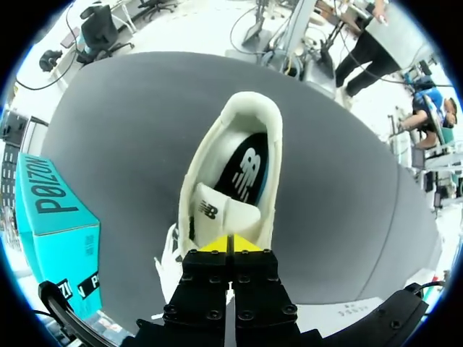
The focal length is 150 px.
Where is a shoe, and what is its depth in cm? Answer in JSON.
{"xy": [232, 177], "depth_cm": 14.9}
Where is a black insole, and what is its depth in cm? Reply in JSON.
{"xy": [251, 158], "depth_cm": 14.2}
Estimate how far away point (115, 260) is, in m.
0.192
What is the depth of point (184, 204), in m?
0.132
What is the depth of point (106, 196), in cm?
20.5
